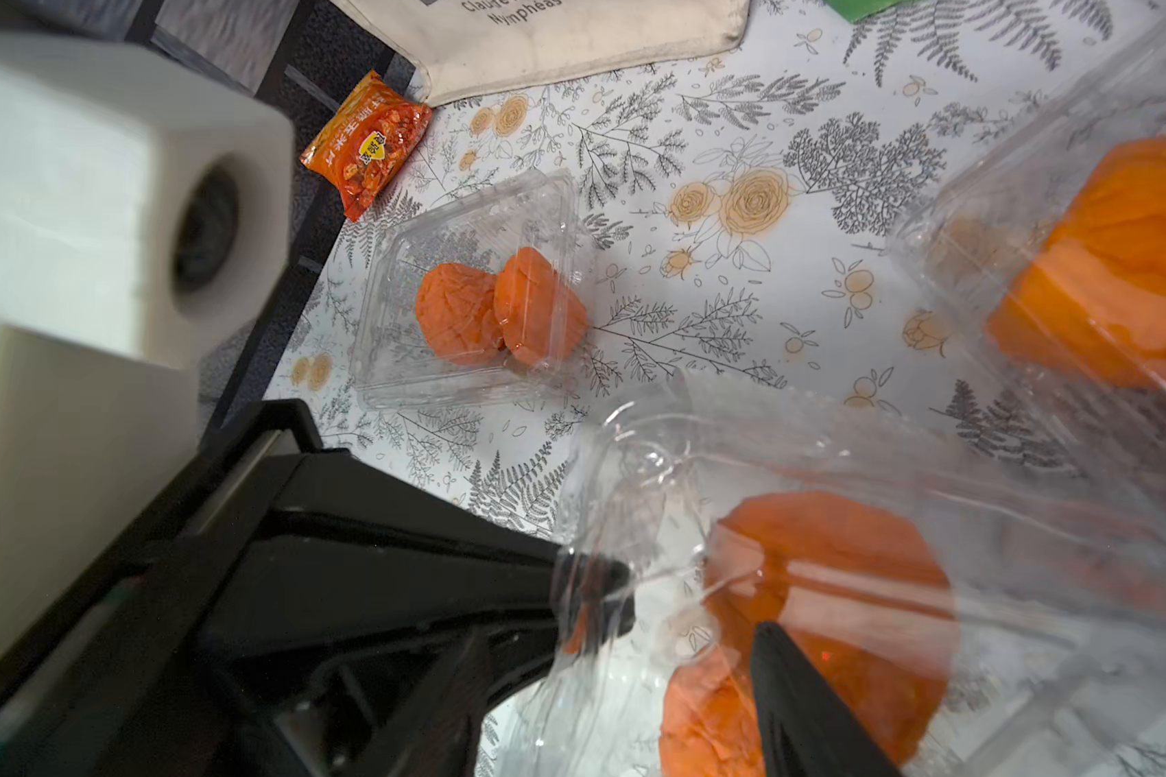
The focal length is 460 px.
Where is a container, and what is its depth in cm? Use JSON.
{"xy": [477, 232], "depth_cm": 38.1}
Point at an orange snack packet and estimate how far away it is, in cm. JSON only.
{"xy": [371, 134], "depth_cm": 46.5}
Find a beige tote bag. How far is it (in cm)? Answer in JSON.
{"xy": [490, 31], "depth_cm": 39.8}
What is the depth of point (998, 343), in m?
0.19
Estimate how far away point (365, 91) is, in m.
0.49
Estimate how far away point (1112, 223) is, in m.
0.14
